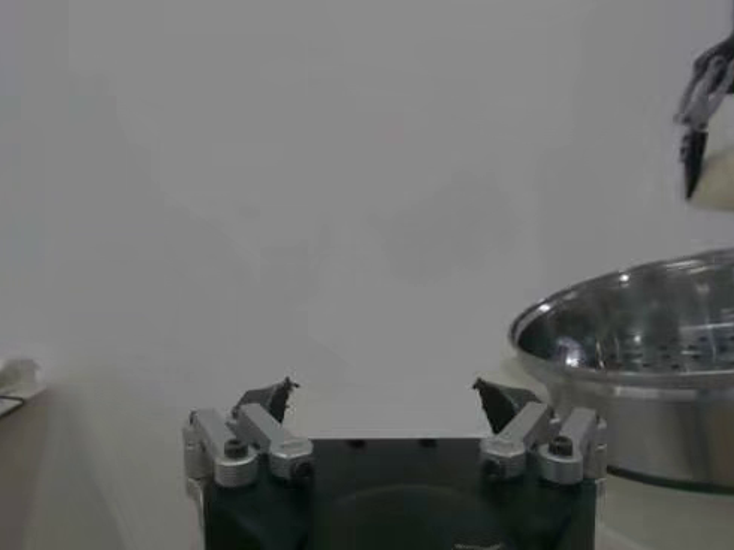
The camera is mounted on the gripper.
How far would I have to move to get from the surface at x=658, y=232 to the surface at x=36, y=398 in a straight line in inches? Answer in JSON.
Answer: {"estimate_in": 36.7}
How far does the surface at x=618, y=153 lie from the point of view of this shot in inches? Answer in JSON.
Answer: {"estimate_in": 26.7}
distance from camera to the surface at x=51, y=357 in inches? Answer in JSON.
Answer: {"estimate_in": 27.8}
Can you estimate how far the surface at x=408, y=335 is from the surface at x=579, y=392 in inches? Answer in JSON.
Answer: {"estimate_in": 14.9}
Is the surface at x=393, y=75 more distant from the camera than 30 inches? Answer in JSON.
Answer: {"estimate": false}
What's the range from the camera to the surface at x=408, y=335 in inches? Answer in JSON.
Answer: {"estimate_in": 27.5}
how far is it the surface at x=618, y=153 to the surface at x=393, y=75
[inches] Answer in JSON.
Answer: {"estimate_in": 12.8}
